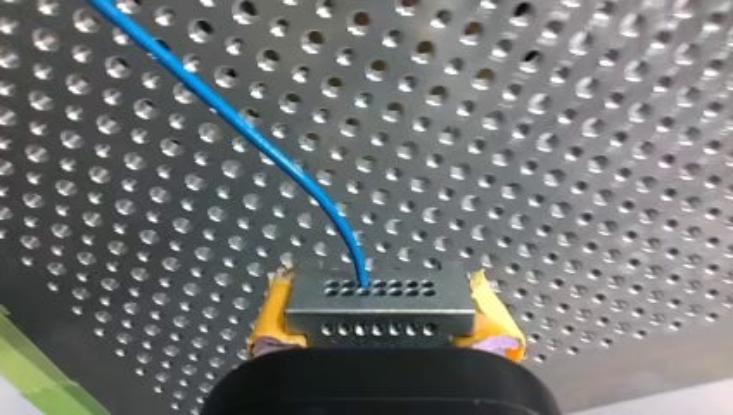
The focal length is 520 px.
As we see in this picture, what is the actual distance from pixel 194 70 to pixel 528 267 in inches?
7.59

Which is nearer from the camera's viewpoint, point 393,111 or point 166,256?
point 393,111

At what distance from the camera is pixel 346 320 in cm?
11.3

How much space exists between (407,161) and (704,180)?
5.61 inches

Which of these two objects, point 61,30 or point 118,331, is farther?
point 118,331

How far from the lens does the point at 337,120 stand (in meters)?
0.231

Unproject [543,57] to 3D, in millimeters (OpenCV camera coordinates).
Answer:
(72, -67, 215)

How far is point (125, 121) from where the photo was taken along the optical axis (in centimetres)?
23.2

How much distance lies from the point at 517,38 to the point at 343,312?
0.492 ft

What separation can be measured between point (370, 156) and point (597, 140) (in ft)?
0.338

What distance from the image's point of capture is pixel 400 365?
0.081m

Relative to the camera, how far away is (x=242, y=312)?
11.95 inches

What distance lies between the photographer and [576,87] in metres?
0.222

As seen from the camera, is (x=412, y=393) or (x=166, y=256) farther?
(x=166, y=256)

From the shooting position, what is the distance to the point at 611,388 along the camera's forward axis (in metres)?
0.345

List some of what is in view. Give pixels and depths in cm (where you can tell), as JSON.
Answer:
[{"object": "blue cable", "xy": [230, 116]}, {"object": "grey connector", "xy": [381, 303], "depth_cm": 11.4}]

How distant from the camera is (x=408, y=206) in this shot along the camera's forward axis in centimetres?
26.2

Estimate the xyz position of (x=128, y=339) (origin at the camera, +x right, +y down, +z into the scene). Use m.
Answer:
(-0.147, 0.072, 0.321)
